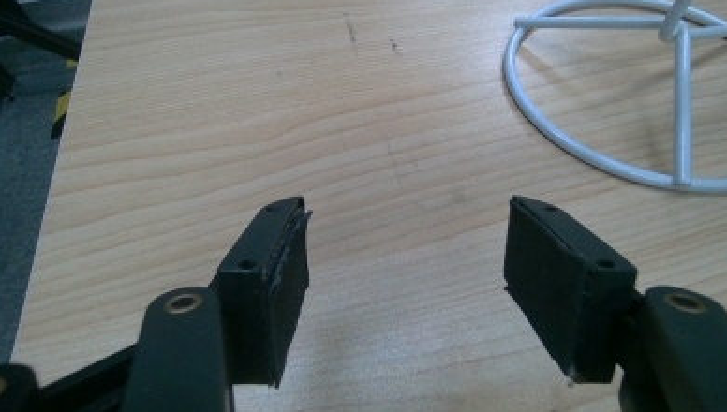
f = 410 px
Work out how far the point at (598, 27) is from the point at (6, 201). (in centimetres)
129.9 cm
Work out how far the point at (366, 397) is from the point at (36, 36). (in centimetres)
124.6 cm
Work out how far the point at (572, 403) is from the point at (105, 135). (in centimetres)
21.9 cm
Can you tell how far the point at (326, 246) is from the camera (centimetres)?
15.5 cm
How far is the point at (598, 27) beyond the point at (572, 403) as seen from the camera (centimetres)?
7.3 cm
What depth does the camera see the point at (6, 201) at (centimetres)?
101.3 cm
